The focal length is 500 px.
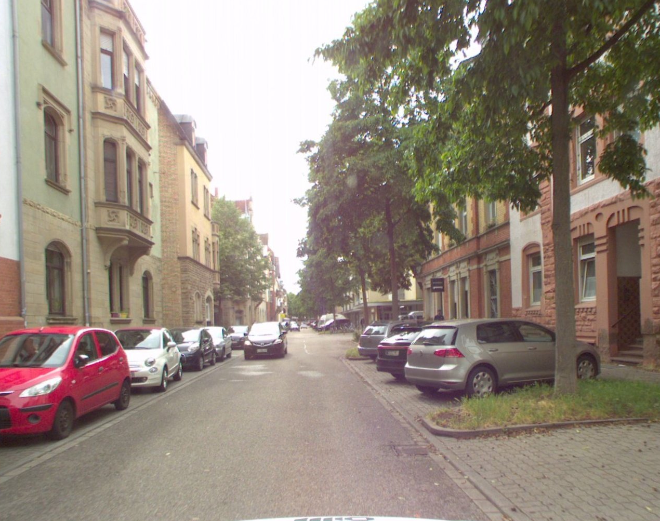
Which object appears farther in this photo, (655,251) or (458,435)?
(655,251)

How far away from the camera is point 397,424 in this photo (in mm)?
7215

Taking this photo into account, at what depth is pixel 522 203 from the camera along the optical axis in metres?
10.1

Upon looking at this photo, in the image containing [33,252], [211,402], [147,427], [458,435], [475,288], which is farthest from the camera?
[475,288]

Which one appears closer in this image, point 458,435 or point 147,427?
point 458,435

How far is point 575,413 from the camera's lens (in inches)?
265

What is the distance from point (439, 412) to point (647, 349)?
284 inches

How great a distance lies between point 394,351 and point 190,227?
72.4ft

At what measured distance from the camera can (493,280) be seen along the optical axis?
73.2 feet

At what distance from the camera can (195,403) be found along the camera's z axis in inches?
372

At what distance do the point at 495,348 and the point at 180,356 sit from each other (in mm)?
8618

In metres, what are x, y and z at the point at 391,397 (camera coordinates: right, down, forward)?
(1.22, 2.69, 9.77)

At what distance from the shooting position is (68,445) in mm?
6132

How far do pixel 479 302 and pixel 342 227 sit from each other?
24.9 ft

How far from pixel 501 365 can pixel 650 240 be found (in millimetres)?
5690

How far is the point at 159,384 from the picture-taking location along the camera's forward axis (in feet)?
36.6

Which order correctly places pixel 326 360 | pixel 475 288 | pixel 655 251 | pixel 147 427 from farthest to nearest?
pixel 475 288 > pixel 326 360 > pixel 655 251 > pixel 147 427

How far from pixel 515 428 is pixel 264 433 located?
3333 mm

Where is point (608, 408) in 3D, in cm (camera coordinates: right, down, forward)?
(387, 204, 683)

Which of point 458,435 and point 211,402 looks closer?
point 458,435

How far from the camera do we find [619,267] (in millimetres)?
13627

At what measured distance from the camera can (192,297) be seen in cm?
3005

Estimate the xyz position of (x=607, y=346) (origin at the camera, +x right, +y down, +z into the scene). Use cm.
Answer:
(743, 231, 1336)
